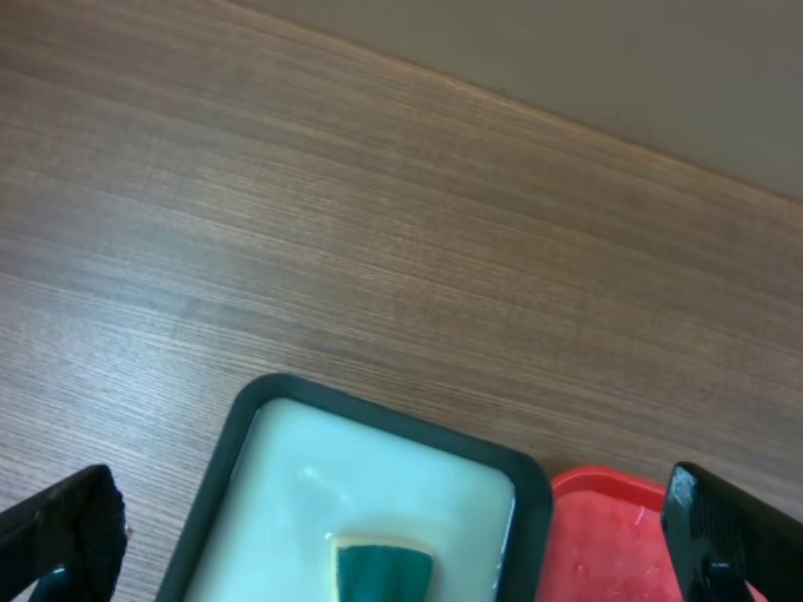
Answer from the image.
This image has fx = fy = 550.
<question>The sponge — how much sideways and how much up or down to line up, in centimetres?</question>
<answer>left: 0.5 cm, down: 18.2 cm</answer>
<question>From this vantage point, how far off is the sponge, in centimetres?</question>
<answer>28.8 cm</answer>
